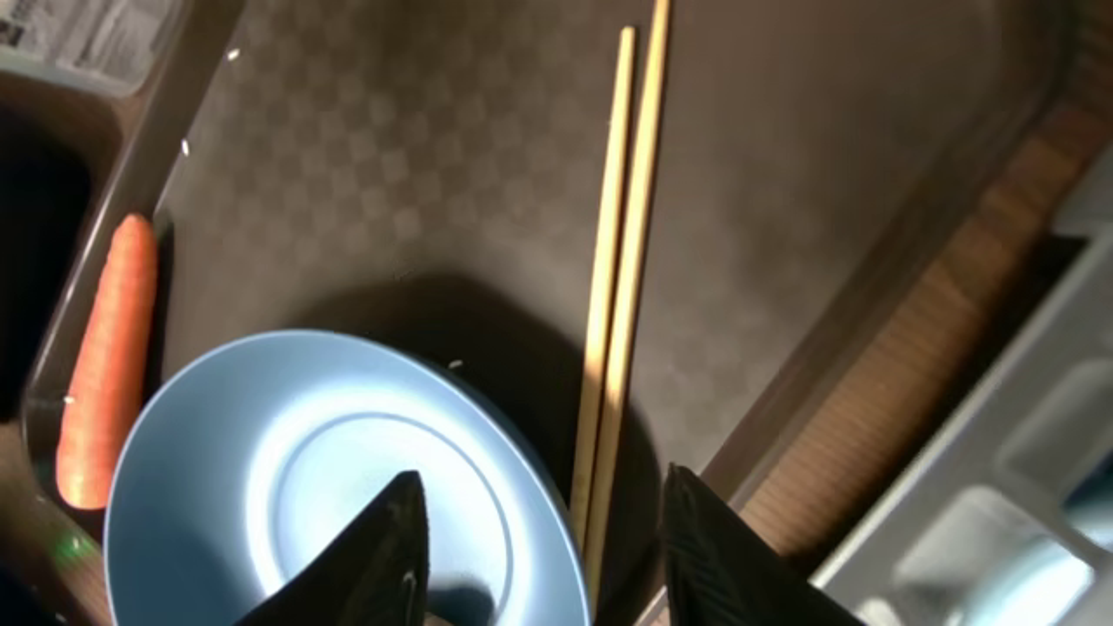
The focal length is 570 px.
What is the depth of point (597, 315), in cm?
21.6
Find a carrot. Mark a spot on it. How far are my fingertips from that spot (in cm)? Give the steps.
Where the fingertips would meet: at (549, 517), depth ≈ 9.5 cm
Carrot: at (106, 383), depth ≈ 25.7 cm
Forward = object depth - fingertip depth = 25.7 - 9.5 = 16.2 cm
Right of the fingertips ≈ -20.4 cm
Down from the fingertips ≈ -0.1 cm
Total distance = sqrt(forward^2 + right^2 + down^2) = sqrt(16.2^2 + (-20.4)^2 + (-0.1)^2) = 26.1 cm
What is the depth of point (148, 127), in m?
0.263
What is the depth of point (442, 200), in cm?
23.1
